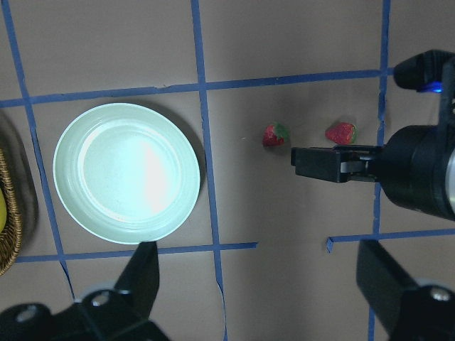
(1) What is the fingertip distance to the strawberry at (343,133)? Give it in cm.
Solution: 31.1
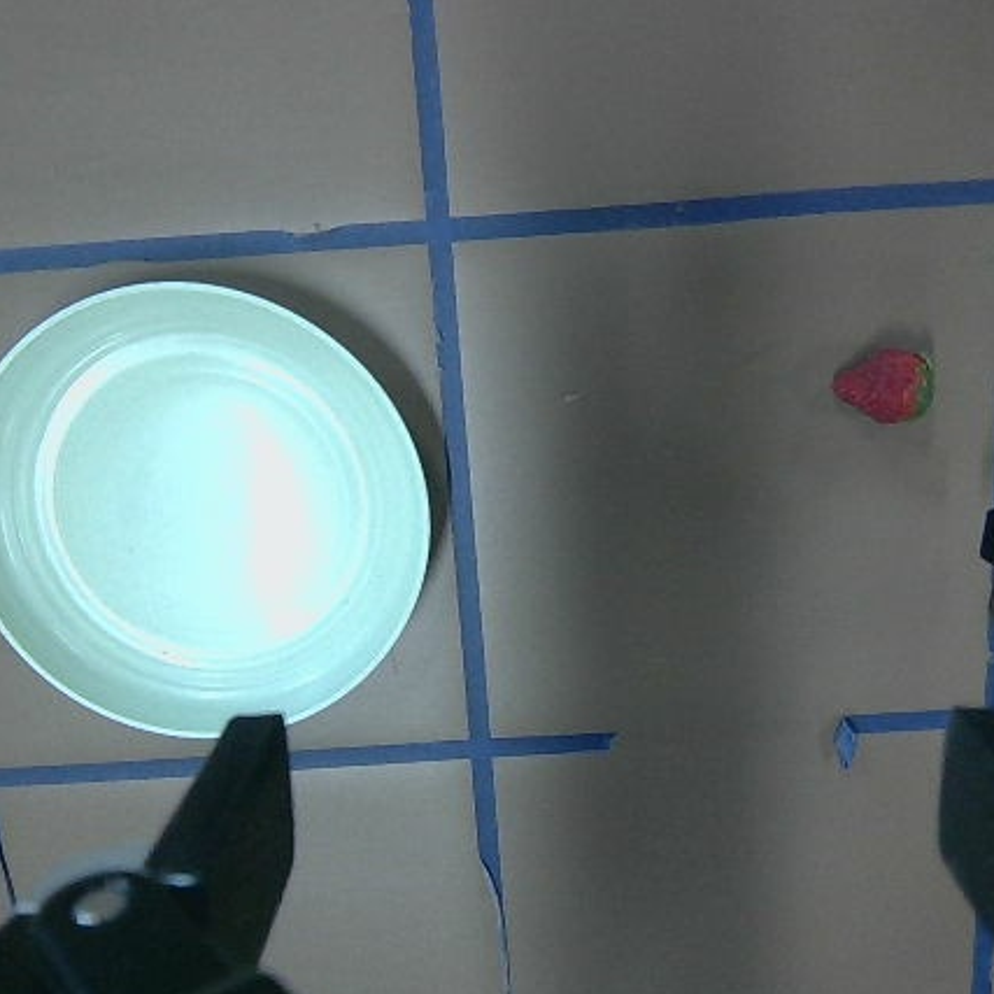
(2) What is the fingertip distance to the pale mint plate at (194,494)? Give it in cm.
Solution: 34.9
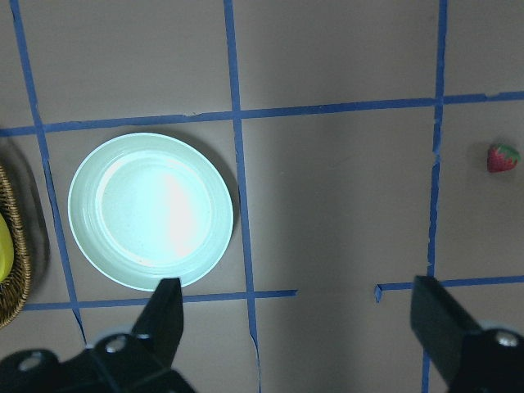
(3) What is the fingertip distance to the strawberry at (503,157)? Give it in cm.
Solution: 39.0
